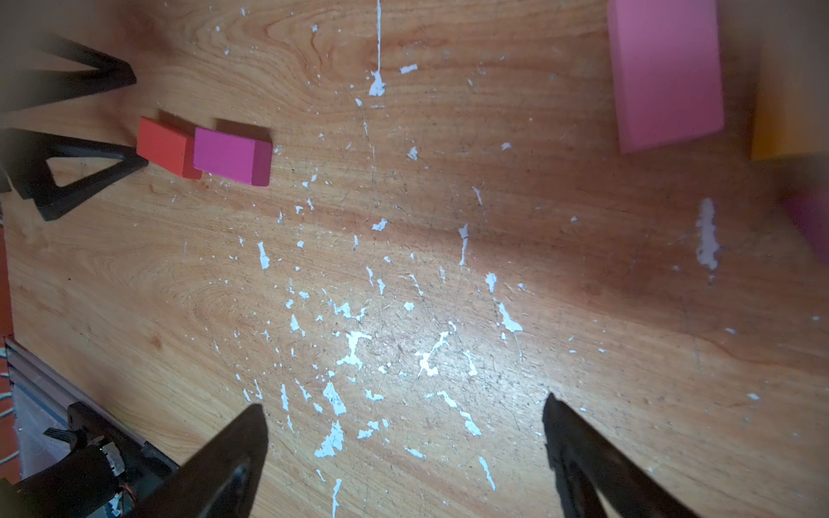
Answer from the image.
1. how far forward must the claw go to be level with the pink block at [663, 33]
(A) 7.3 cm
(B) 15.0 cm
(A) 7.3 cm
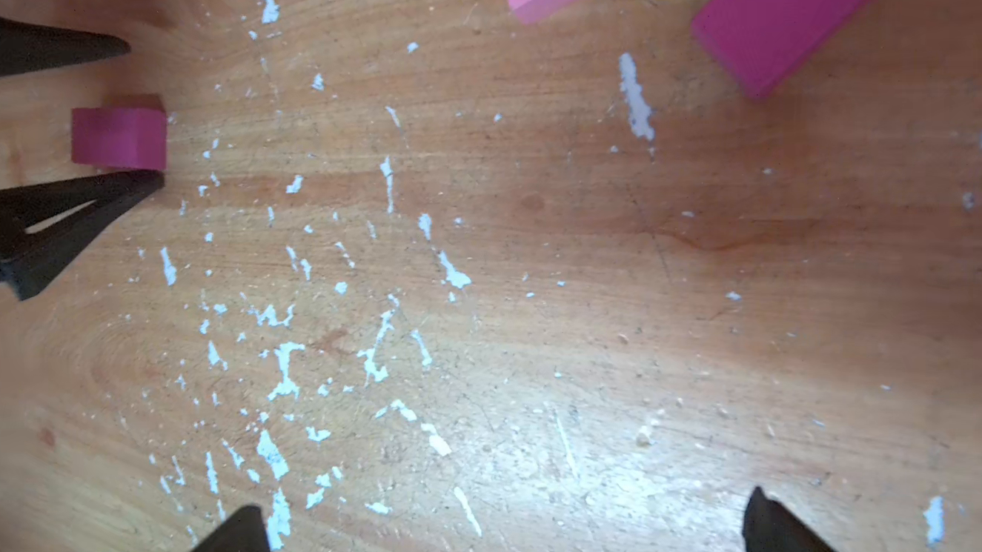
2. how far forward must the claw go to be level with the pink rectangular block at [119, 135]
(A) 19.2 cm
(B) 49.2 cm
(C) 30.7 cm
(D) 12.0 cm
(A) 19.2 cm
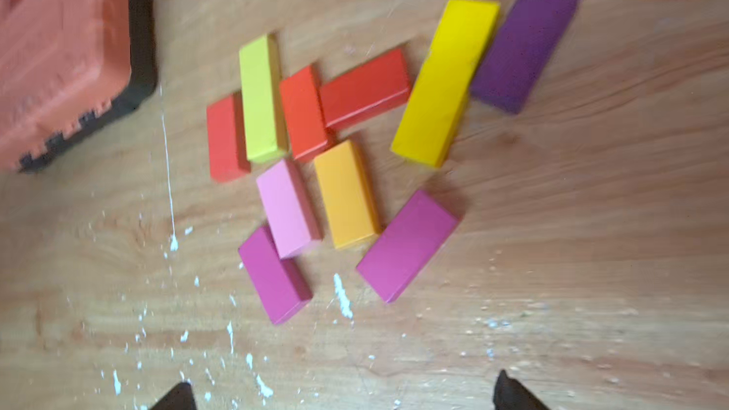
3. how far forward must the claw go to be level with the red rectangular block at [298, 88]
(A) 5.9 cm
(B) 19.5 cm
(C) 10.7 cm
(B) 19.5 cm
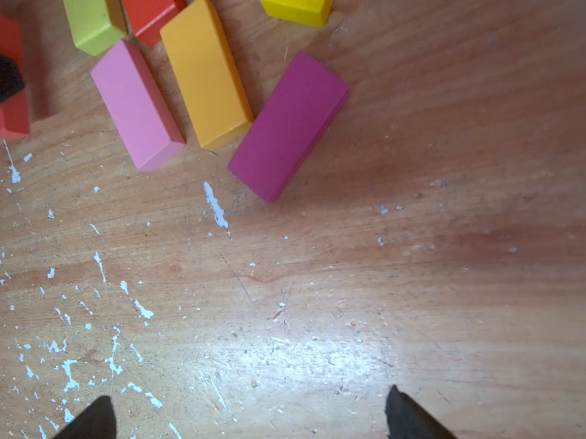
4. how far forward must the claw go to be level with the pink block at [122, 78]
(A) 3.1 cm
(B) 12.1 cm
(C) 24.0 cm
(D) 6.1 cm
(B) 12.1 cm
